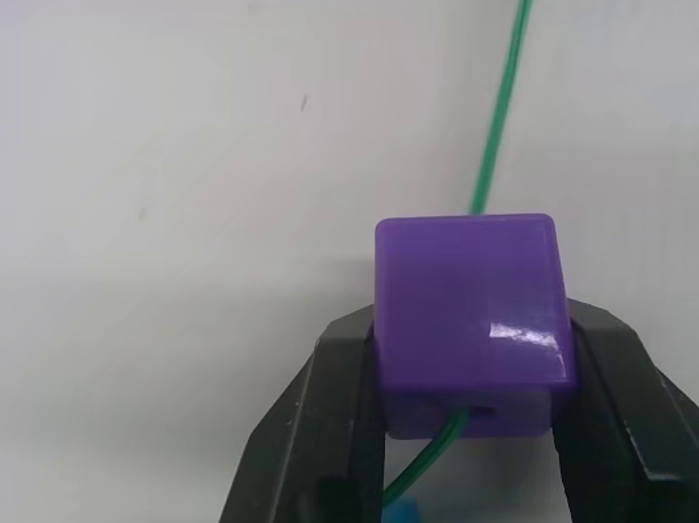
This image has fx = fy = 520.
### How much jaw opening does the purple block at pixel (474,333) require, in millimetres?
Around 29 millimetres across.

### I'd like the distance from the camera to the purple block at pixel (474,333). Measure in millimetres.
Estimated at 75 millimetres.

